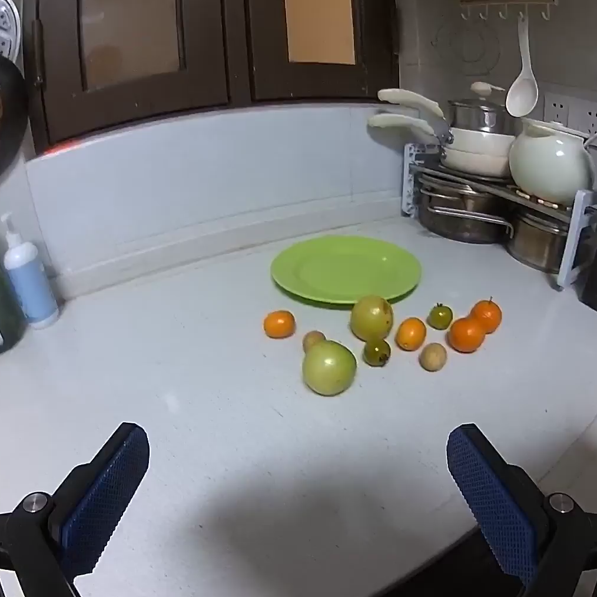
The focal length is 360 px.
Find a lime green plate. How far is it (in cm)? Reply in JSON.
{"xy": [336, 267], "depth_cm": 55.0}
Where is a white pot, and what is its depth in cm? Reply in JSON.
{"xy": [549, 158], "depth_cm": 40.9}
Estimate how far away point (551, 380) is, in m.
0.322
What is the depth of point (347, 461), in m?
0.274
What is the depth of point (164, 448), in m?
0.289
